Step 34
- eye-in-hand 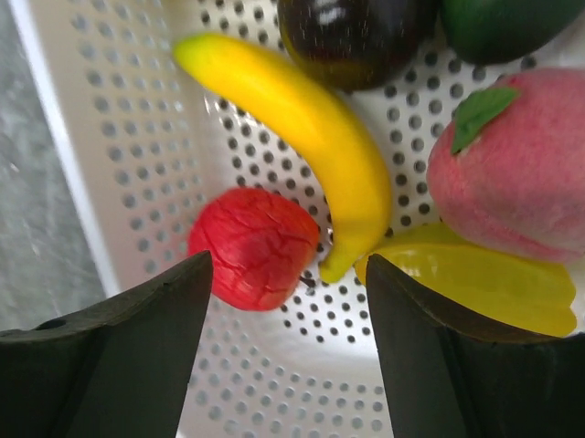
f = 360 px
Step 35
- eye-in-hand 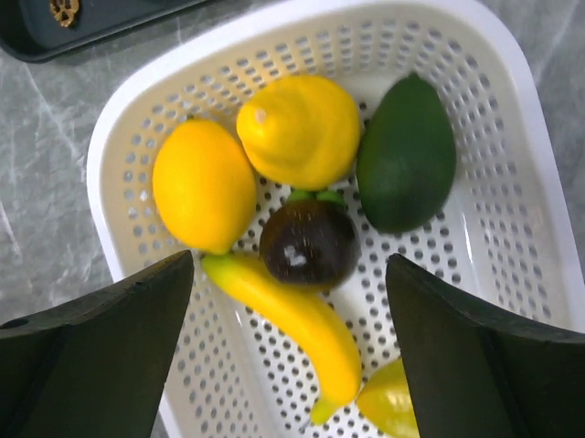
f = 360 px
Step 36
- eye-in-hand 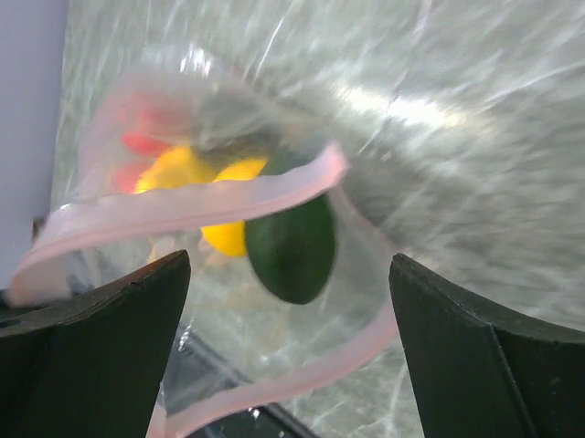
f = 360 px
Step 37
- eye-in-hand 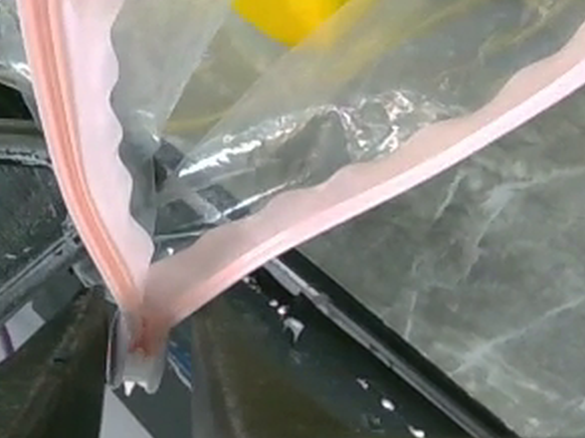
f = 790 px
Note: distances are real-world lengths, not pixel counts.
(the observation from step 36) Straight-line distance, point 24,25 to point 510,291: 0.661 m.
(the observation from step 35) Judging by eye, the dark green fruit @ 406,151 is 0.204 m from the camera.
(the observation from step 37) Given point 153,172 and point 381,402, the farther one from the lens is point 381,402.
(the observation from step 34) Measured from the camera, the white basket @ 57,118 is 0.149 m away.
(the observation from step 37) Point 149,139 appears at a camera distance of 0.148 m.
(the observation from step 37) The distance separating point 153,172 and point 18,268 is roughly 0.033 m.
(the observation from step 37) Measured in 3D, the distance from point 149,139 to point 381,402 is 0.163 m.
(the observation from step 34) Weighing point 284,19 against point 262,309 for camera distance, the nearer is point 284,19.
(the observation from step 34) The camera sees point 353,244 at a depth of 0.188 m.
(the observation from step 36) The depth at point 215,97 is 0.357 m.
